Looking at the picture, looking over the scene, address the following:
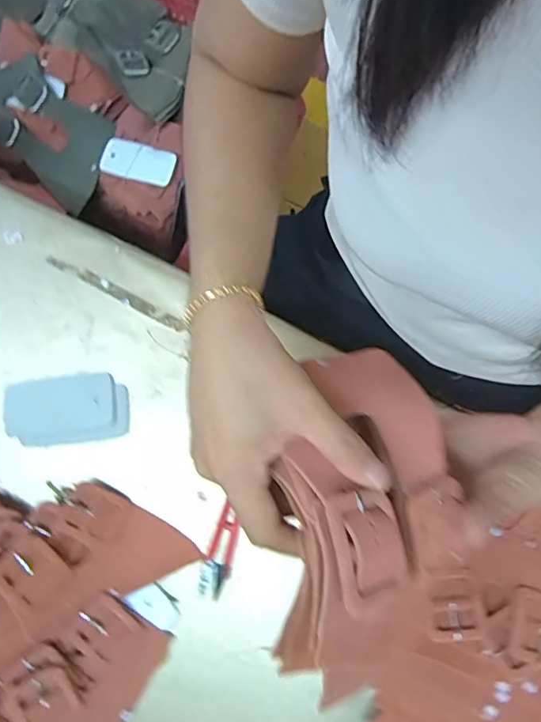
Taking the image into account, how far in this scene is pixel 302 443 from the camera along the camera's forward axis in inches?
10.28

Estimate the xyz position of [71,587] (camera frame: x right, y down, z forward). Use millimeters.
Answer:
(-168, 191, 436)

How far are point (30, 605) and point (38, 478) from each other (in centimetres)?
11.0

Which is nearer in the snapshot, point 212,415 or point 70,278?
point 212,415

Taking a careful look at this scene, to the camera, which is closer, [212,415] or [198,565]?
[212,415]

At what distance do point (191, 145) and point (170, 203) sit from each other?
434 millimetres

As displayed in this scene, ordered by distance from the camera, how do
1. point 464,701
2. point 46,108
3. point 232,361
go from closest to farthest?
point 232,361 < point 464,701 < point 46,108

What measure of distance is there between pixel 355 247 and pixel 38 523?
35.1 centimetres

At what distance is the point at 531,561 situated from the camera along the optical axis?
1.356 feet

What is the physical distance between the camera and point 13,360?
489mm

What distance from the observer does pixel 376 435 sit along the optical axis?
0.30m

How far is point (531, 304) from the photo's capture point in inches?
9.65

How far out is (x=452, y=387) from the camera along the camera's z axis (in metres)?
0.45

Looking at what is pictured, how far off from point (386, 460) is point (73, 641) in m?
0.33

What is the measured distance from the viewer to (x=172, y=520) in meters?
0.47

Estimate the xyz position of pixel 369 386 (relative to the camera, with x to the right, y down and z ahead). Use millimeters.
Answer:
(63, 16, 330)

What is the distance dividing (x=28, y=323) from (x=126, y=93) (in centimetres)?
42.9

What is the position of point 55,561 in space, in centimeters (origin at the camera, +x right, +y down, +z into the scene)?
(-18.1, 16.9, 43.5)

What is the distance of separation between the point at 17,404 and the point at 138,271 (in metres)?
0.17

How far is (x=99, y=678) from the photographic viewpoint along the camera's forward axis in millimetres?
439

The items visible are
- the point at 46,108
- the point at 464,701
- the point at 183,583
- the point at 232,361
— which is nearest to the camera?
the point at 232,361

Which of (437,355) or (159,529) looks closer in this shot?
(437,355)

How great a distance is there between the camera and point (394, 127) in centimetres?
21.7
